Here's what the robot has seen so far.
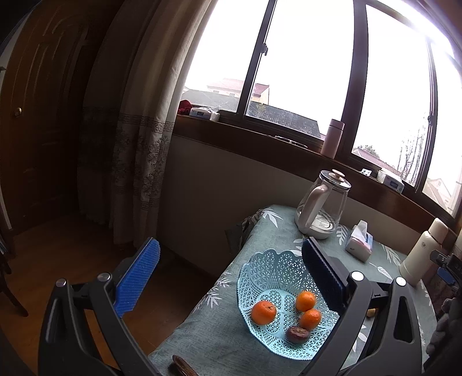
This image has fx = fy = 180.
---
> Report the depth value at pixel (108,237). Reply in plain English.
Pixel (108,237) lies at roughly 106.6 centimeters from the camera.
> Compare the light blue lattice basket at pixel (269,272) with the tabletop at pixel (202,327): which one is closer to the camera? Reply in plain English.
Of the two, the light blue lattice basket at pixel (269,272) and the tabletop at pixel (202,327), the one nearest the camera is the tabletop.
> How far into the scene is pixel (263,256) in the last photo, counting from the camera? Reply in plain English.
The distance between the lens and pixel (263,256) in the last photo is 29.8 centimeters.
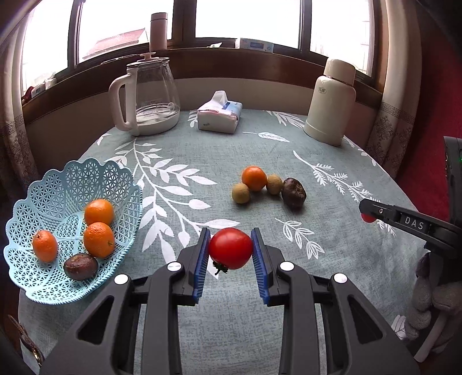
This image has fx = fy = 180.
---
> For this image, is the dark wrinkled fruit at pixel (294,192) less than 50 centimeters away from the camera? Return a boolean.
true
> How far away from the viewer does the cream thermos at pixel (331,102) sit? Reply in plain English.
The range from the camera to the cream thermos at pixel (331,102) is 36.7 centimeters.
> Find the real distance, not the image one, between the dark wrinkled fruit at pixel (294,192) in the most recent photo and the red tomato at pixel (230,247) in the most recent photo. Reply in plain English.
The estimated distance from the red tomato at pixel (230,247) in the most recent photo to the dark wrinkled fruit at pixel (294,192) in the most recent photo is 15.9 centimeters.
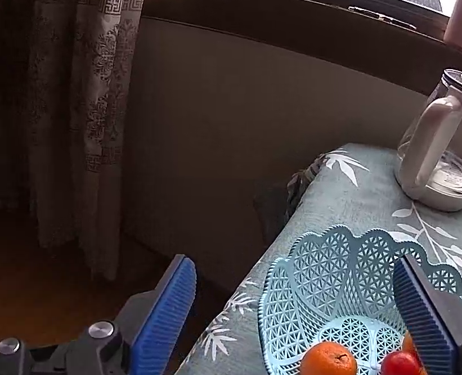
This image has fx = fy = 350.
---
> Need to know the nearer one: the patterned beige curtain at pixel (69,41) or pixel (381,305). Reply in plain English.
Between pixel (381,305) and the patterned beige curtain at pixel (69,41), the nearer to the camera turns out to be pixel (381,305).
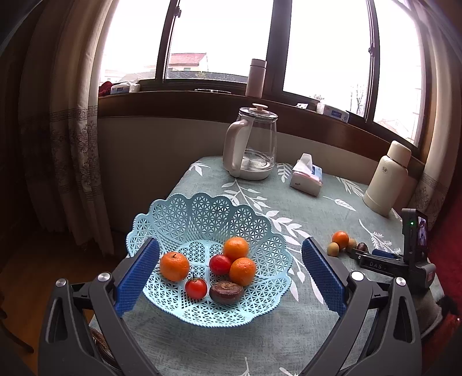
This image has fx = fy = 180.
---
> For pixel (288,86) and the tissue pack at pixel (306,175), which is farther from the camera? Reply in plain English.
Checking pixel (288,86) against the tissue pack at pixel (306,175), the farther from the camera turns out to be pixel (288,86).
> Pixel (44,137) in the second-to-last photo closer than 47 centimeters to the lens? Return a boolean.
false
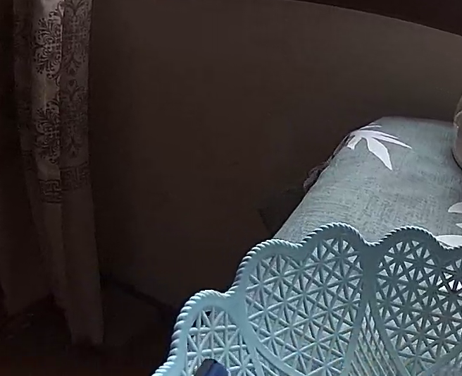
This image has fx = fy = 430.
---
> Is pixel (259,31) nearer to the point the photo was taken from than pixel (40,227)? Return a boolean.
true
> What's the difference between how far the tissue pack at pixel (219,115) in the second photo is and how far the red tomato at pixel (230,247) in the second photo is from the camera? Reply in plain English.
The range offset of the tissue pack at pixel (219,115) in the second photo beyond the red tomato at pixel (230,247) in the second photo is 28.5 centimeters.
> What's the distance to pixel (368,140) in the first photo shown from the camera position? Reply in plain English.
The camera is separated from pixel (368,140) in the first photo shown by 66.0 centimeters.
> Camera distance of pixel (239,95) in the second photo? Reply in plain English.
From the lens, pixel (239,95) in the second photo is about 58.7 centimeters away.
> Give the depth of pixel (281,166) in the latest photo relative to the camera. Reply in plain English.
The distance between the lens and pixel (281,166) in the latest photo is 73.7 centimeters.
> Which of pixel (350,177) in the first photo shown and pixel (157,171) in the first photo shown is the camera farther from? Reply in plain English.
Ranking pixel (350,177) in the first photo shown and pixel (157,171) in the first photo shown by depth, the farther comes out as pixel (157,171) in the first photo shown.
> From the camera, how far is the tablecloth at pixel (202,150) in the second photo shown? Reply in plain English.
The tablecloth at pixel (202,150) in the second photo shown appears at a camera distance of 33.1 centimeters.
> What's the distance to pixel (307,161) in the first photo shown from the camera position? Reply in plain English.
Along the camera's viewing axis, pixel (307,161) in the first photo shown is 66.3 centimeters out.
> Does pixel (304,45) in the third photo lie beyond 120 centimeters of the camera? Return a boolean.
false
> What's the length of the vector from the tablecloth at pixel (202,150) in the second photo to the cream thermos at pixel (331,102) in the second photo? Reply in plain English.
The segment joining the tablecloth at pixel (202,150) in the second photo and the cream thermos at pixel (331,102) in the second photo has a length of 35.1 centimeters.
